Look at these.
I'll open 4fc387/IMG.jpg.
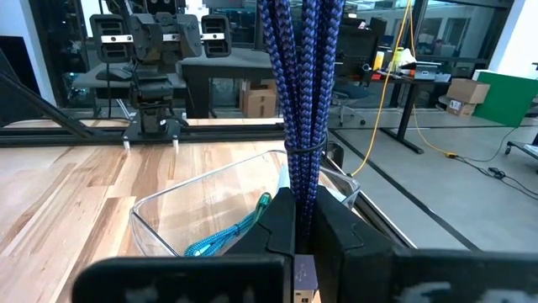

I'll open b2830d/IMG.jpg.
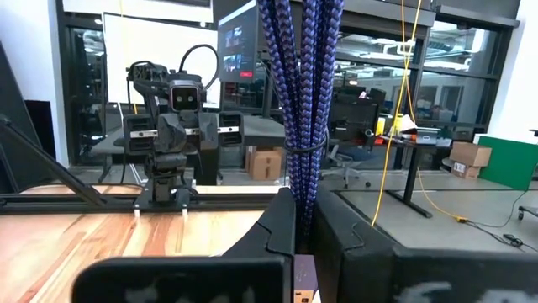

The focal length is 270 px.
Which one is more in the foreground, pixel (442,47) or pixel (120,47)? Closer: pixel (120,47)
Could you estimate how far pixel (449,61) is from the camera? Depth: 4.33 m.
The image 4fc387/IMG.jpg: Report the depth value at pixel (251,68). Roughly 1.02 m from the viewpoint.
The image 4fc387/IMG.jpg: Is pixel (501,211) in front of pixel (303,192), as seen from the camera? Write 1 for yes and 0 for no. 0
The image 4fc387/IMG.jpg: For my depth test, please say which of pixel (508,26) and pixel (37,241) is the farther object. Pixel (508,26) lies farther out.
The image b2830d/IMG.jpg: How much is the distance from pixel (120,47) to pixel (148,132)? My estimate is 2.66 m.
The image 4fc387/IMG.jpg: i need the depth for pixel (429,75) Somewhere near 2.61 m.
